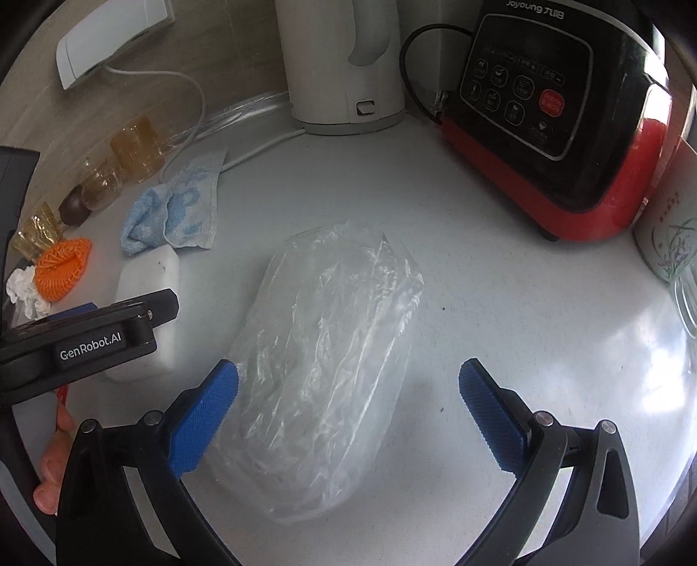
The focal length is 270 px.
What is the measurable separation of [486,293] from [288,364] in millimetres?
119

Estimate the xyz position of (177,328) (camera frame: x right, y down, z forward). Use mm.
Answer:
(-116, 28, 155)

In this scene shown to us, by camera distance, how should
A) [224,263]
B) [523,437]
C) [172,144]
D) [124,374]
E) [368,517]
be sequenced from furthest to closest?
[172,144], [224,263], [124,374], [368,517], [523,437]

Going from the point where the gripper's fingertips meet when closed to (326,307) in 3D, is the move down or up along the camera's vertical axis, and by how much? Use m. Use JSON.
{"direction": "up", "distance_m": 0.027}

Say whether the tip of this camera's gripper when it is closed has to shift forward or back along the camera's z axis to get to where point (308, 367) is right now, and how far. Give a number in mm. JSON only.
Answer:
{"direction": "back", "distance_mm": 23}

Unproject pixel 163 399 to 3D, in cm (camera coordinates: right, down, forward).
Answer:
(-11.5, 7.1, 12.7)

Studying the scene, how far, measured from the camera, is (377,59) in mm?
188

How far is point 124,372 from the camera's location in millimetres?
122

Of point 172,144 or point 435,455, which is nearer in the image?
point 435,455

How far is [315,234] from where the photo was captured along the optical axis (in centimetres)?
14.4

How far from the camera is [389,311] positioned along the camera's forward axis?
11.7 cm

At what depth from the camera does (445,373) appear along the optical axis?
12.5cm

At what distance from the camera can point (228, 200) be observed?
225 millimetres

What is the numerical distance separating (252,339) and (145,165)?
0.368m

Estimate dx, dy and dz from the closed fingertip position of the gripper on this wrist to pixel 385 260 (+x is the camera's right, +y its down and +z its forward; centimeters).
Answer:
(1.8, -4.9, 0.1)

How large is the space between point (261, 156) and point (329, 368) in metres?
0.254

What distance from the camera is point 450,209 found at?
7.40 inches

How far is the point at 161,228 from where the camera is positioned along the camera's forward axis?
0.616ft

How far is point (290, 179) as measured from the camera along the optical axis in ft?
0.752

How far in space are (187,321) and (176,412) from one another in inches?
4.23

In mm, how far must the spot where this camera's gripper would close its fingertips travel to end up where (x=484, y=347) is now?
73

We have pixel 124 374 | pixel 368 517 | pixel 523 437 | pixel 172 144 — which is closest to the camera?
pixel 523 437

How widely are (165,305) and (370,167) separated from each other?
199 mm

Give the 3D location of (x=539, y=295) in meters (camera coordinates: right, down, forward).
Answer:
(0.123, 0.006, 0.141)

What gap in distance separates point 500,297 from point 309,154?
0.223 meters

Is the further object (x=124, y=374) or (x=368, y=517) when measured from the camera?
(x=124, y=374)

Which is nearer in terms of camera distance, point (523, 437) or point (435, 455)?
point (523, 437)
